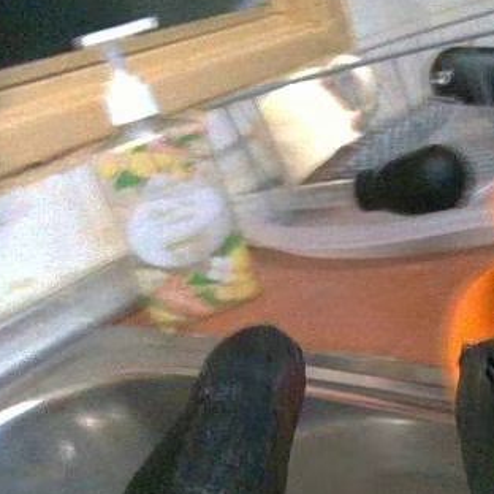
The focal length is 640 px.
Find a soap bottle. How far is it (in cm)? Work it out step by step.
Pixel: (154, 170)
Opposite edges: (110, 30), (206, 315)
Apparent size = √((206 - 110)² + (315 - 30)²) = 301 px
Actual size ≈ 18.0 cm
Distance from the camera = focal length × actual size / apparent size = 640 × 18.0 / 301 = 38.3 cm
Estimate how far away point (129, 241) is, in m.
0.40
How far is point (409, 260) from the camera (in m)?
0.41
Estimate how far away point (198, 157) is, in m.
0.40
